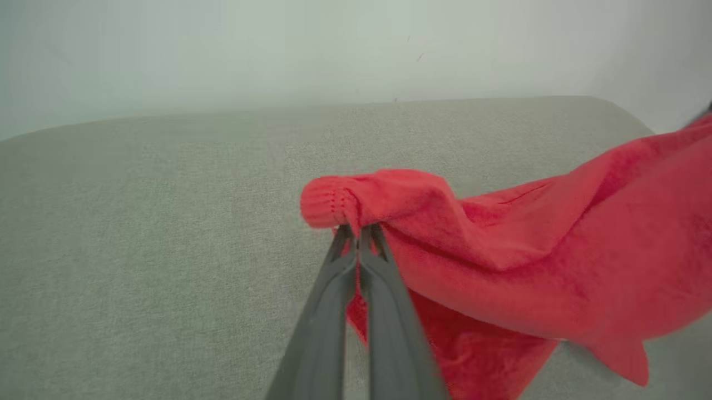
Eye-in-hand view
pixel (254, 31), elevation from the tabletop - 0.03 m
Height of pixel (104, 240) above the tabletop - 0.00 m
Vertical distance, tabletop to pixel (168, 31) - 0.04 m
